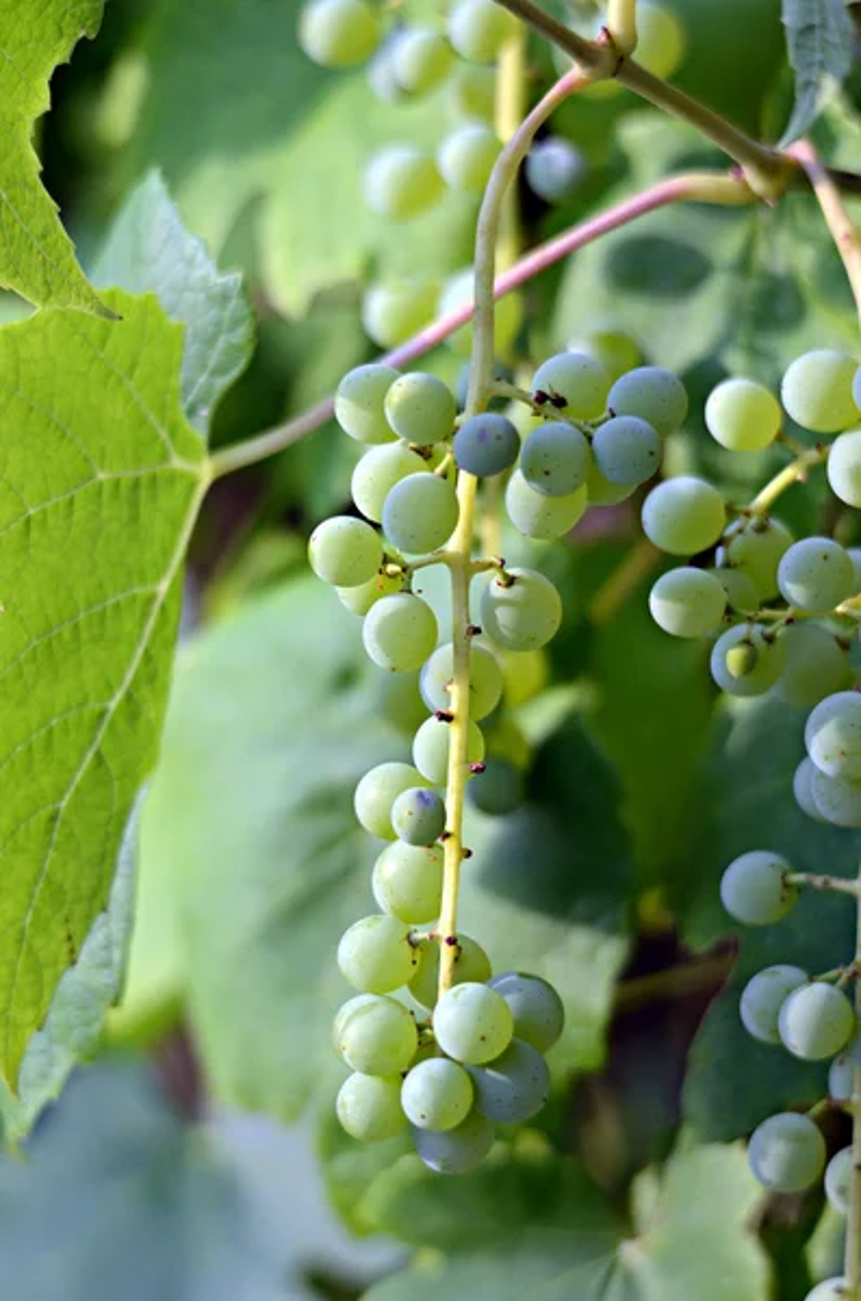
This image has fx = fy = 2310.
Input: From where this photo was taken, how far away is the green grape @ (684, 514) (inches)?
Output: 12.9in
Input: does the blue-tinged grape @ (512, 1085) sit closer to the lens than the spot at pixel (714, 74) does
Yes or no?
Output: Yes
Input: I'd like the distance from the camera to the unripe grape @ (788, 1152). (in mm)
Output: 325mm
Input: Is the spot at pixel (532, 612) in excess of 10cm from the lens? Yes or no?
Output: Yes
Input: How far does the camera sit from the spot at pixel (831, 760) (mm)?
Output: 312mm
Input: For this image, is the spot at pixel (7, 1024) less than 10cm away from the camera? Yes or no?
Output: No
